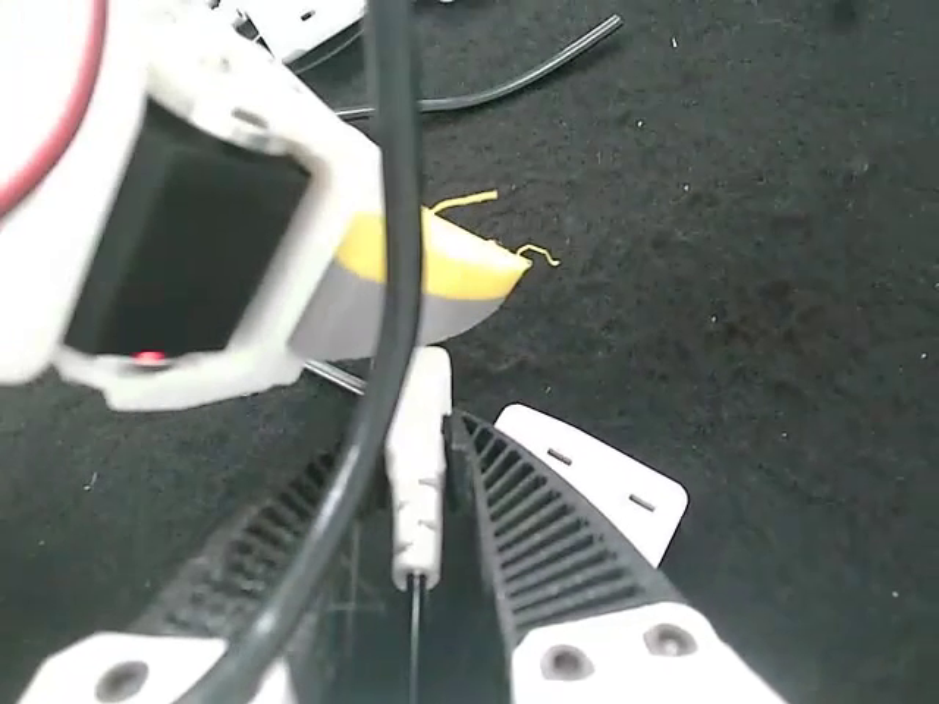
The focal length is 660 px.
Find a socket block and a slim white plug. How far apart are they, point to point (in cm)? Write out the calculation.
Socket block: pixel (624, 492), depth ≈ 15.6 cm
Slim white plug: pixel (420, 461), depth ≈ 11.8 cm
Gap across the image ≈ 4.8 cm
Depth gap = 15.6 - 11.8 = 3.8 cm
Total distance = √(gap across the image² + depth gap²) = √(4.8² + 3.8²) = 6.1 cm
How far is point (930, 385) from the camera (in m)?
0.185
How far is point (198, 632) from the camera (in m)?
0.077
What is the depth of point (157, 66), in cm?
7.5
